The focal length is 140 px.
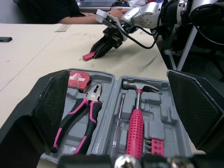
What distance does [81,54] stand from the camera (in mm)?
430

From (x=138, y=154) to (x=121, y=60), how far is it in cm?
27.8

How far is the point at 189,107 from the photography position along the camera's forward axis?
0.240 ft

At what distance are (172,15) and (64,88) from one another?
34.0 centimetres

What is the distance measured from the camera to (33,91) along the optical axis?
0.063m

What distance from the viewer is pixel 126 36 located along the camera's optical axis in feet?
1.240

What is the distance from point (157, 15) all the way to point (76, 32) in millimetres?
373

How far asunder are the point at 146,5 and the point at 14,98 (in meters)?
0.397

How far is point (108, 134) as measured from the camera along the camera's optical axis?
0.195 metres

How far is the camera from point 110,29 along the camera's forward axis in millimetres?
384

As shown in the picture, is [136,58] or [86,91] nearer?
[86,91]

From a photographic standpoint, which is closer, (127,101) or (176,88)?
(176,88)

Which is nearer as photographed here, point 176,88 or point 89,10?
point 176,88

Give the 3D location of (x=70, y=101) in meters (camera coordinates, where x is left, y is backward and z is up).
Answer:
(0.080, -0.260, -0.033)

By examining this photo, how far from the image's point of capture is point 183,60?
1141mm

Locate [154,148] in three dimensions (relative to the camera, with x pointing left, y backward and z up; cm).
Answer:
(-5.7, -18.1, -8.7)

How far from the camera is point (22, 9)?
828 millimetres

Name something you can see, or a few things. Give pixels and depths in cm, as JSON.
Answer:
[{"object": "tool case", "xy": [112, 90], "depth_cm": 26.7}]
